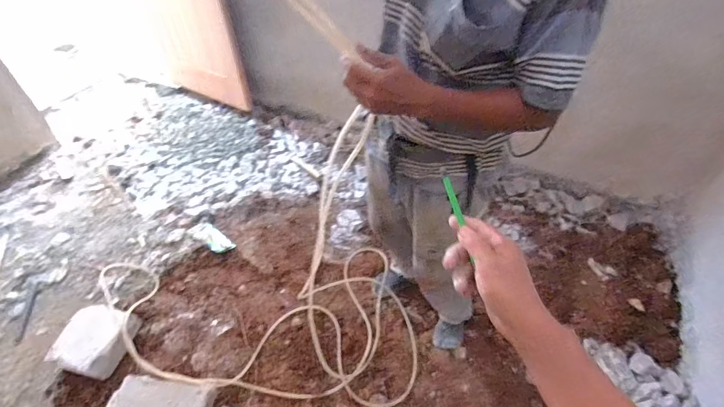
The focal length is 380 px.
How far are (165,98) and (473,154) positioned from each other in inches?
95.13

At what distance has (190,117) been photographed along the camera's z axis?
240.4 cm

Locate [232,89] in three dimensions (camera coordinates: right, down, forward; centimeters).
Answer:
(-78.1, -68.9, 230.3)

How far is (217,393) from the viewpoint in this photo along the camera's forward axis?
124.8 cm

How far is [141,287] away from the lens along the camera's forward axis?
1586 mm

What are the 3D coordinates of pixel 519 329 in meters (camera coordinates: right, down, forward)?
(0.151, 0.121, 0.366)

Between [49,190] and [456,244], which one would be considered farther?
[49,190]

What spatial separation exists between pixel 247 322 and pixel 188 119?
150.7cm

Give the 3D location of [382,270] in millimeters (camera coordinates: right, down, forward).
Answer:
(89, 294, 1683)

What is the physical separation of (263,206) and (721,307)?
1.815m

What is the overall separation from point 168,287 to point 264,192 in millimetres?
621

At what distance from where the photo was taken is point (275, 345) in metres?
1.389

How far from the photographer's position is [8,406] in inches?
50.41

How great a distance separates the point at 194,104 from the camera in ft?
8.285

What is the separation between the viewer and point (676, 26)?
146.5 centimetres

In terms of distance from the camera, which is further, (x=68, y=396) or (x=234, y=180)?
(x=234, y=180)

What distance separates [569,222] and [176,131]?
2.232m

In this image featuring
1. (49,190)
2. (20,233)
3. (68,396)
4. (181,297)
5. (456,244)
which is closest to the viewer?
(456,244)

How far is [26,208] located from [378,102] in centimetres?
209.1

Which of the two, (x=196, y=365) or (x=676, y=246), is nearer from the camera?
(x=196, y=365)

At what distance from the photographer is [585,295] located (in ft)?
4.907

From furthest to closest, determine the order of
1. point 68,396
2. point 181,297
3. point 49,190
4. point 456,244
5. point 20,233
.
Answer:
1. point 49,190
2. point 20,233
3. point 181,297
4. point 68,396
5. point 456,244

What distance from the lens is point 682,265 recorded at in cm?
155.2
